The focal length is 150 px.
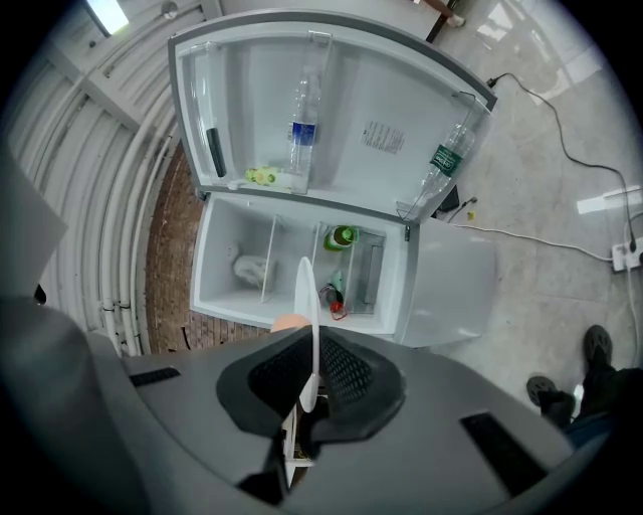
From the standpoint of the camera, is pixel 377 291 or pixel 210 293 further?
pixel 377 291

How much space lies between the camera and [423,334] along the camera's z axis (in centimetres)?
49.1

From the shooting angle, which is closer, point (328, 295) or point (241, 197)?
point (241, 197)

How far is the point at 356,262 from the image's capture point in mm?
675

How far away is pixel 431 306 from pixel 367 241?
0.38 m

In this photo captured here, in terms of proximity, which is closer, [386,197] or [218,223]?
[386,197]

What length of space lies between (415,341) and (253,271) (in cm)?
79.6

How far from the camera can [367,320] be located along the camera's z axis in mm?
625

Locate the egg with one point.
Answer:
(290, 323)

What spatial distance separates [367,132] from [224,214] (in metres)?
0.60

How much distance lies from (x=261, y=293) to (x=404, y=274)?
2.377 ft

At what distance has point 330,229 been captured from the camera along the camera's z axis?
784 millimetres

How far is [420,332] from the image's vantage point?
48.9 centimetres

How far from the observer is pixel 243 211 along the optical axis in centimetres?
66.8

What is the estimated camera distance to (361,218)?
573 millimetres

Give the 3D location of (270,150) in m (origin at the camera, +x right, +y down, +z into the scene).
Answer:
(-0.127, -0.261, 0.323)

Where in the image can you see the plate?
(309, 301)

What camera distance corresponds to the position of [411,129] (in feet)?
0.82

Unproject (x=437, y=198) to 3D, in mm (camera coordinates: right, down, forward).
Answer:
(302, -148, 326)
